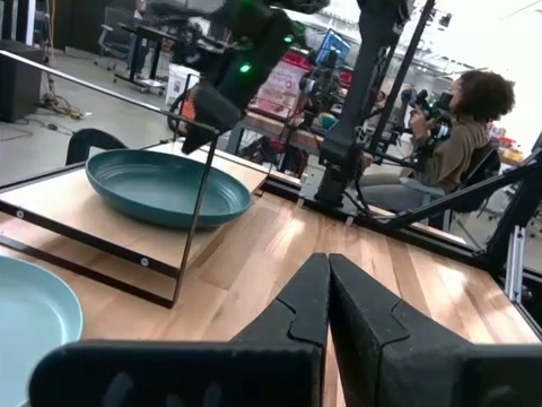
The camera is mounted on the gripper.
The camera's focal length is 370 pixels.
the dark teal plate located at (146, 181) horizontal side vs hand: left
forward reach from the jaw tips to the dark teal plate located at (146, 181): 37.3 cm
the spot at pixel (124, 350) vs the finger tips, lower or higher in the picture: lower
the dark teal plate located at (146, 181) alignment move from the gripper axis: left: 21.5 cm, down: 8.0 cm
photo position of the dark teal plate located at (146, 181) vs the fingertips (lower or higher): higher
